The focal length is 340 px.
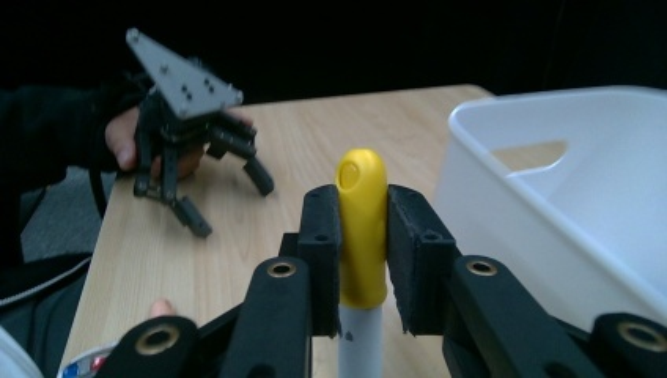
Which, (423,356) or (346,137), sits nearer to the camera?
(423,356)

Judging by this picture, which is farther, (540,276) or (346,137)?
(346,137)

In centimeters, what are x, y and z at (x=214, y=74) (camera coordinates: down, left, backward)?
(-9.9, 10.2, -29.4)

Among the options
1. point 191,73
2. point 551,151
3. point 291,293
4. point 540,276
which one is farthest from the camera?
point 551,151

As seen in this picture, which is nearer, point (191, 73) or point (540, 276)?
point (540, 276)

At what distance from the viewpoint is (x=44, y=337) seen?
29.2 centimetres

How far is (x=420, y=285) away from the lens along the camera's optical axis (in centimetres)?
7.6

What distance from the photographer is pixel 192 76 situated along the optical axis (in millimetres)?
273

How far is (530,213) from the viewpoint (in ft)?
0.45

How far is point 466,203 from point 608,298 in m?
0.08

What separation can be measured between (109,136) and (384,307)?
297 millimetres

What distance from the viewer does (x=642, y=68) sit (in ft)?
3.91

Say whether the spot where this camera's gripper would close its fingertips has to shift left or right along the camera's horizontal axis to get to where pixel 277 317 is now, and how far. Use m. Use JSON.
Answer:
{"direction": "left", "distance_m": 0.018}

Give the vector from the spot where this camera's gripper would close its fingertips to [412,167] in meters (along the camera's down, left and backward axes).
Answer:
(-0.033, -0.089, -0.308)

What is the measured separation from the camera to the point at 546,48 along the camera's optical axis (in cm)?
134.0

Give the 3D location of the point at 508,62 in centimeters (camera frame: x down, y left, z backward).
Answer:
(-54.7, -75.7, -146.1)

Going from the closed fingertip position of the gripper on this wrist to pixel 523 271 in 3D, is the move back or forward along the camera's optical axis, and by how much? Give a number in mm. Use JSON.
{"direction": "forward", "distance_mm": 36}

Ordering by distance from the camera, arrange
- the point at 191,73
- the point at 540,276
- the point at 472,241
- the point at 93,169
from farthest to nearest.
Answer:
the point at 93,169 → the point at 191,73 → the point at 472,241 → the point at 540,276

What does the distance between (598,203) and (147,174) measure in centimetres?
37.2

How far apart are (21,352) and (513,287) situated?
37.0cm

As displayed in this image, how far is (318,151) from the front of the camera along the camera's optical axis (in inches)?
17.35

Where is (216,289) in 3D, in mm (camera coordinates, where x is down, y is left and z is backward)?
(79, 92, -270)

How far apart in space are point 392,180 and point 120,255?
0.920ft

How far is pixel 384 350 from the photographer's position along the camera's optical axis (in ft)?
0.78

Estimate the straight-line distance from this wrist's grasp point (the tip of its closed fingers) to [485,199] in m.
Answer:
0.08

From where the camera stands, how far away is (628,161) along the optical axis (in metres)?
0.25

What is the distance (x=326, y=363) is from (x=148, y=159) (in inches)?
8.53
